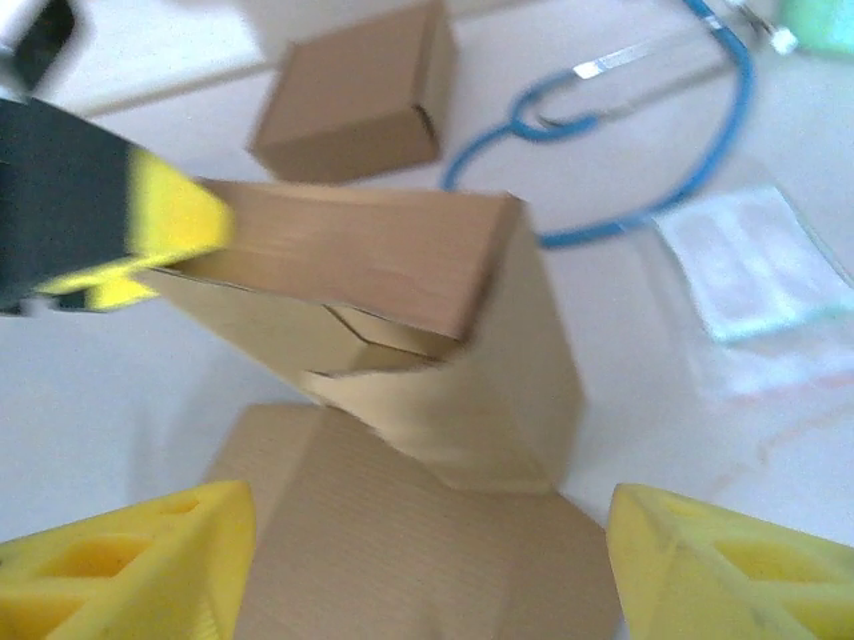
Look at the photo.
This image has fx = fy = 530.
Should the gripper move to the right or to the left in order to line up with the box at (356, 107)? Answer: left
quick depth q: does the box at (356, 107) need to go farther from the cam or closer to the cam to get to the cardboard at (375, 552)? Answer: closer
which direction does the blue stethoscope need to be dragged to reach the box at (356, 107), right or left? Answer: left
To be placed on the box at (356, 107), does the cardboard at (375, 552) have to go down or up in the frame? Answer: up
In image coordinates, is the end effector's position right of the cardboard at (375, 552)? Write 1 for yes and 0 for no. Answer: 1
